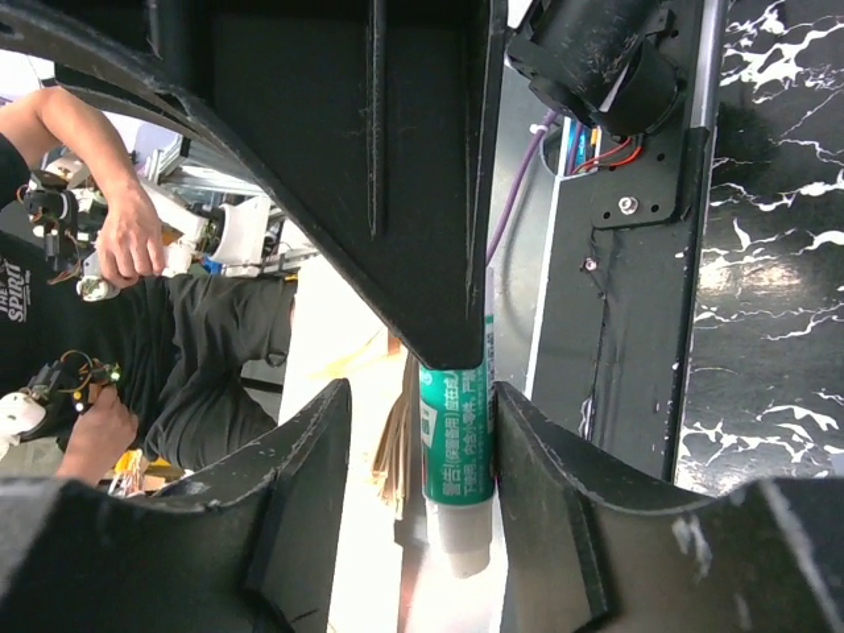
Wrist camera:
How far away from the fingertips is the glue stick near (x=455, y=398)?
Estimated at 26 millimeters.

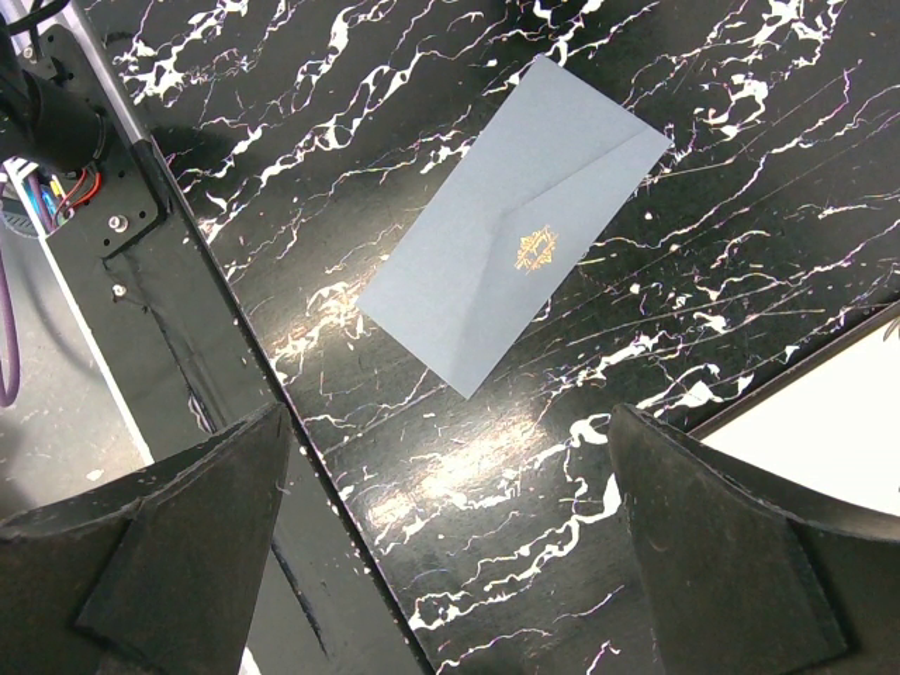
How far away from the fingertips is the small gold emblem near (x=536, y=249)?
Estimated at 248 millimeters.

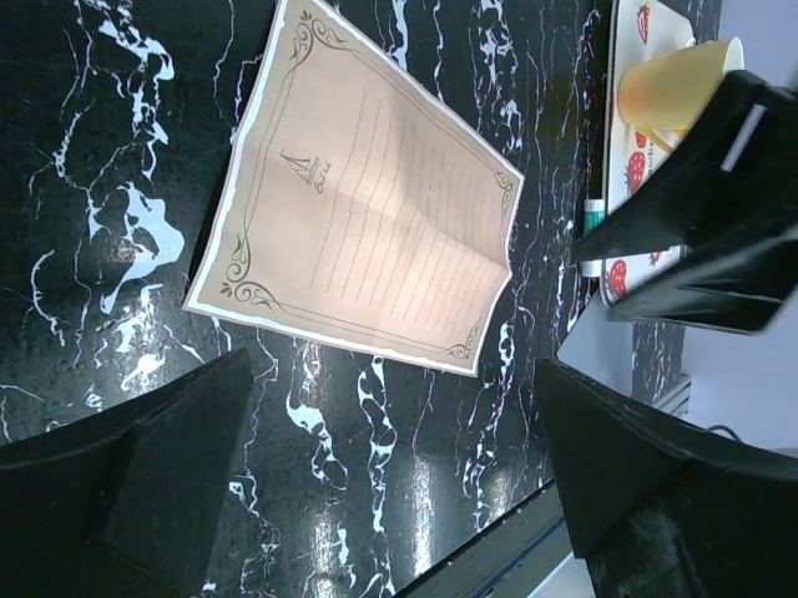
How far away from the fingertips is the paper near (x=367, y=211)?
Estimated at 175 millimeters.

